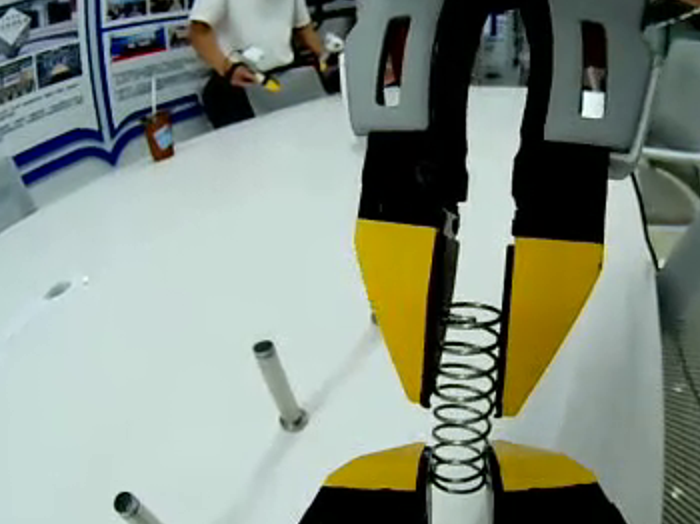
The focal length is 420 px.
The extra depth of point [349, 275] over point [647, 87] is 0.300m.
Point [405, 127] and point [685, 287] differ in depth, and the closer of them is point [405, 127].
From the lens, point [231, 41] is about 1.283m away.
